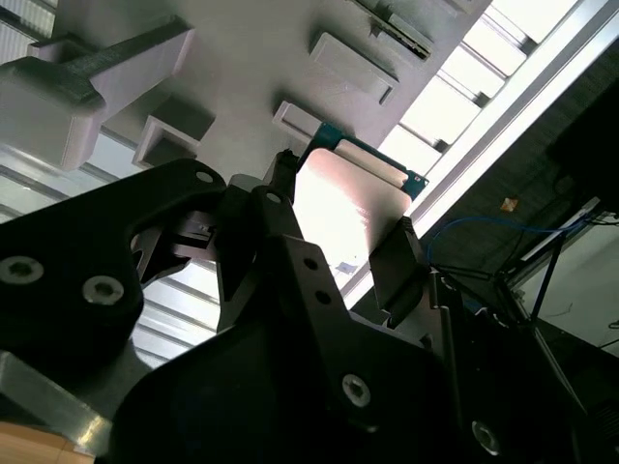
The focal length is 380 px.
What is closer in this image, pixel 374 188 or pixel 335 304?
pixel 335 304

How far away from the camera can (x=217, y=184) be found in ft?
0.364

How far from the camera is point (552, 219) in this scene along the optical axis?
4.090ft

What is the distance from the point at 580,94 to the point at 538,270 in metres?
0.527

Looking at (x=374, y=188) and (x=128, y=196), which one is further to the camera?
(x=374, y=188)

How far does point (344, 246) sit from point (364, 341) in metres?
0.078

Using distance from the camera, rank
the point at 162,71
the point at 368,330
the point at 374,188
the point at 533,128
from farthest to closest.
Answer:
the point at 533,128
the point at 162,71
the point at 374,188
the point at 368,330

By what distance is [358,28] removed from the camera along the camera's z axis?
228 mm

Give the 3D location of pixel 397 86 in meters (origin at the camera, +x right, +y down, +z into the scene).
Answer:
(0.056, -0.088, 0.236)

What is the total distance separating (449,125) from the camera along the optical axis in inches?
10.49

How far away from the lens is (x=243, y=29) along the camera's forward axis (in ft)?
0.756

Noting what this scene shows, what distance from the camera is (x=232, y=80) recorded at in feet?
0.814

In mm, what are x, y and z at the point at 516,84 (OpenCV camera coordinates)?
(137, -95, 249)

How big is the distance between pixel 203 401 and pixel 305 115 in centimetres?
21.6

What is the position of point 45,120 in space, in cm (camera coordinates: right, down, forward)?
(-8.5, -3.5, 12.3)

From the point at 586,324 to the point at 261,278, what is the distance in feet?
5.429

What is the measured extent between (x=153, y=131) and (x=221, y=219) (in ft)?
0.501

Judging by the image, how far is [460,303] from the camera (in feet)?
0.364

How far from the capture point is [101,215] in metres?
0.081

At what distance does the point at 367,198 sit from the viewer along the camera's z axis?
14.7cm

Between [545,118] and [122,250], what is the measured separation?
127.2 cm

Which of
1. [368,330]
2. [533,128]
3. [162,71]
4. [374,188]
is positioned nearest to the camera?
[368,330]
